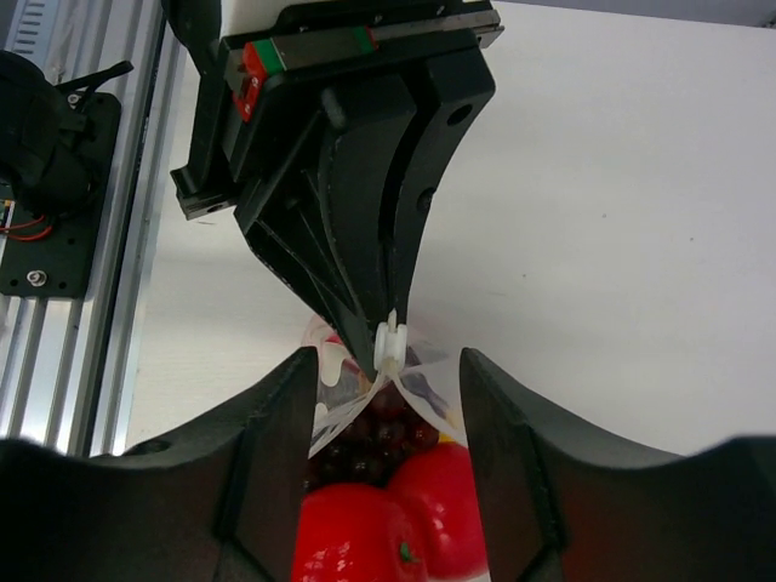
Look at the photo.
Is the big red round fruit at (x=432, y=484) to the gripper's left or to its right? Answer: Right
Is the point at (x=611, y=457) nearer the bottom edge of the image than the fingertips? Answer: Yes
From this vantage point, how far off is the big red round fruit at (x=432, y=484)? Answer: ~244 millimetres
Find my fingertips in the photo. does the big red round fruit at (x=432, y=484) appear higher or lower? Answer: Lower
